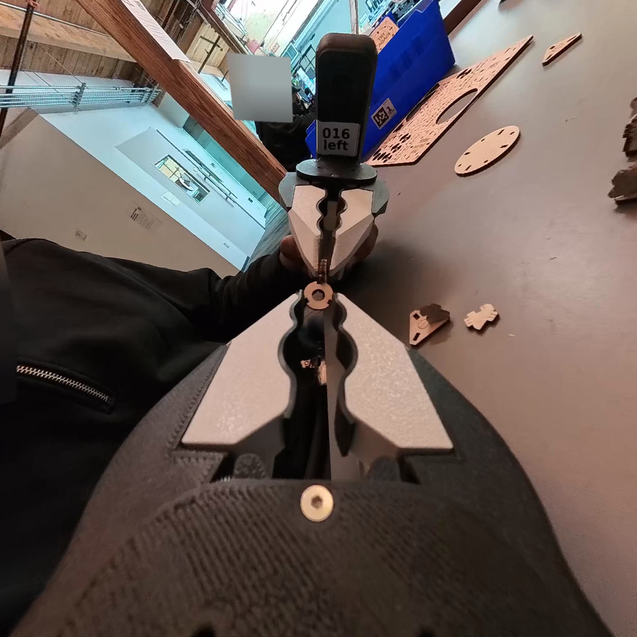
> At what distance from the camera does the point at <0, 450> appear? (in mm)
Depth: 180 mm.
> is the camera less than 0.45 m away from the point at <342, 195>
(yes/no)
yes
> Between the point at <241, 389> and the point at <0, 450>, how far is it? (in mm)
Approximately 228 mm.
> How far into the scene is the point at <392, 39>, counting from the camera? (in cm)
I'd estimate 43.3 cm.
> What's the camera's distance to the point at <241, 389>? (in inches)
Roughly 3.1 in.
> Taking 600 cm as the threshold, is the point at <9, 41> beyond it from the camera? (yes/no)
no
